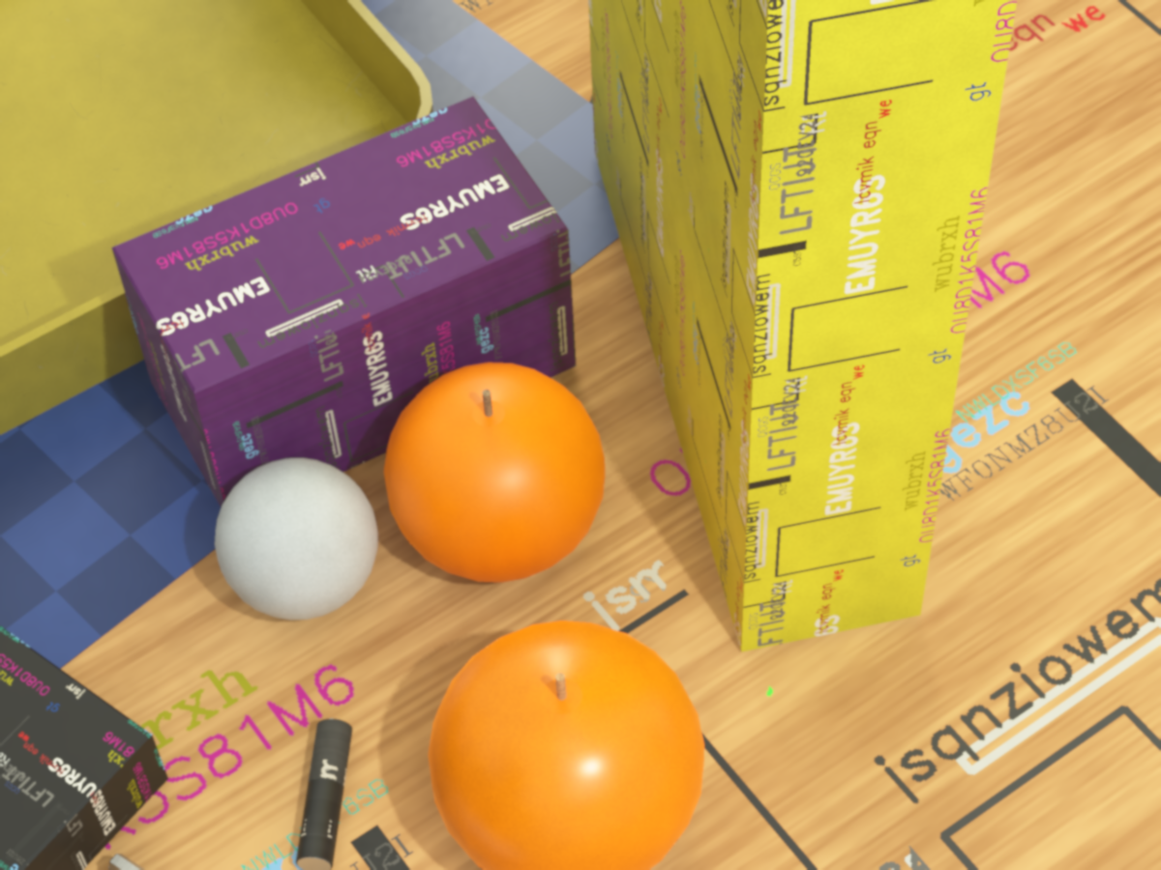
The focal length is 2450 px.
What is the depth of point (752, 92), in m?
0.544
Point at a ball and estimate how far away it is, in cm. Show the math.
Pixel: (296, 538)
Edge pixels: (239, 482), (353, 596)
Span in the image = √((353 − 239)² + (596 − 482)²) = 161 px
Physical span ≈ 4.7 cm
Depth = focal length × physical span / span in the image = 2450 × 4.7 / 161 = 71.5 cm
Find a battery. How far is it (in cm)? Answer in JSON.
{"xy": [324, 795], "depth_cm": 69.4}
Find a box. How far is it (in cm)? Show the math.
Pixel: (348, 295)
Edge pixels: (156, 389), (561, 219)
Span in the image = √((561 − 156)² + (389 − 219)²) = 439 px
Physical span ≈ 14.0 cm
Depth = focal length × physical span / span in the image = 2450 × 14.0 / 439 = 78.1 cm
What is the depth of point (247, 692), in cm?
72.6
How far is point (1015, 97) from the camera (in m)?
0.852
